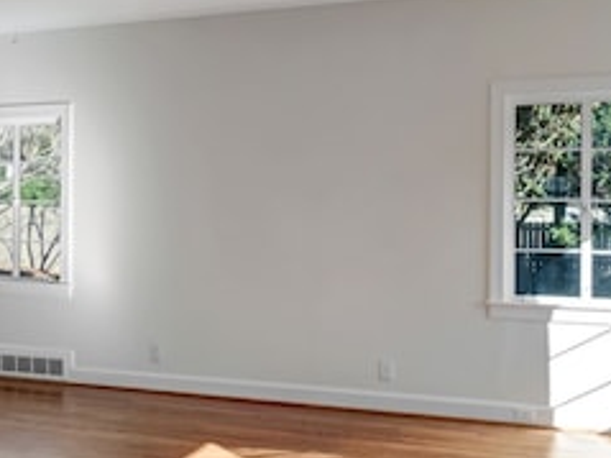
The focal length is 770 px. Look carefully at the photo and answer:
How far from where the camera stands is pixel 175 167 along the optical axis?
5.65 metres

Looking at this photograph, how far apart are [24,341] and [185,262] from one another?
1586 mm

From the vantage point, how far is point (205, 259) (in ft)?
18.3

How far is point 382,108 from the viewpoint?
16.6 feet

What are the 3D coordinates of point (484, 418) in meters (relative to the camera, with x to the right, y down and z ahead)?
(1.14, 1.19, 4.87)

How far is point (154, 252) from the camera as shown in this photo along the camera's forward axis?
572 cm

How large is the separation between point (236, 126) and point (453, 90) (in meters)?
1.57

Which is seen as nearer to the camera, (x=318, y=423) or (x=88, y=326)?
(x=318, y=423)

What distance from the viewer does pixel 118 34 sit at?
582 cm

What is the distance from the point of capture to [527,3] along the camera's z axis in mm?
4724

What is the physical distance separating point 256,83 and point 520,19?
1.84m

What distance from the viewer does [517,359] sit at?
189 inches

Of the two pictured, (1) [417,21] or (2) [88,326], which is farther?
(2) [88,326]

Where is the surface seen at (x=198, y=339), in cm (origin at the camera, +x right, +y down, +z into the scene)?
(-77, 79, 560)

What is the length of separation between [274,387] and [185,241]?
4.04ft

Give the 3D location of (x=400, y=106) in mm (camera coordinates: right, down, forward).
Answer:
(630, -818, 5026)

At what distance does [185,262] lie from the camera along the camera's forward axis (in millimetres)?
5628

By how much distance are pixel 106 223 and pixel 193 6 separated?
176 centimetres

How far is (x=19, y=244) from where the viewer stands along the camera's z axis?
625 centimetres

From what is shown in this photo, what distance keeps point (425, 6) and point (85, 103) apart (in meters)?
2.71
